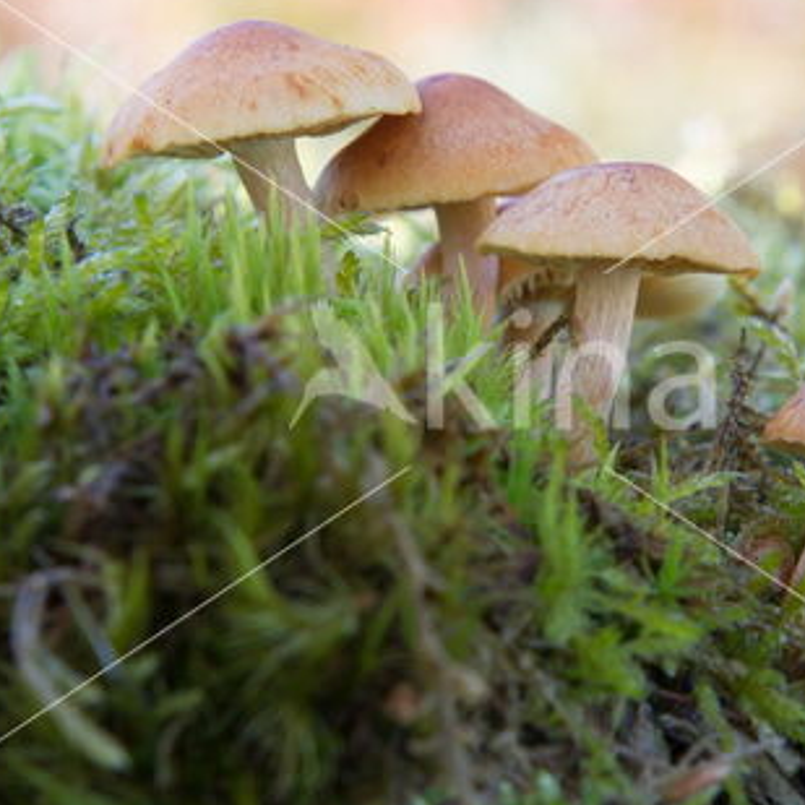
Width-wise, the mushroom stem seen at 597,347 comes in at 0.007m.
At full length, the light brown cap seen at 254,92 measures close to 0.033m.
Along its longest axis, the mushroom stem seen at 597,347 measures 0.025m.
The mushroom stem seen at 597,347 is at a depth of 0.183m.
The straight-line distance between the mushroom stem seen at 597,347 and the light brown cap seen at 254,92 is 0.052m.
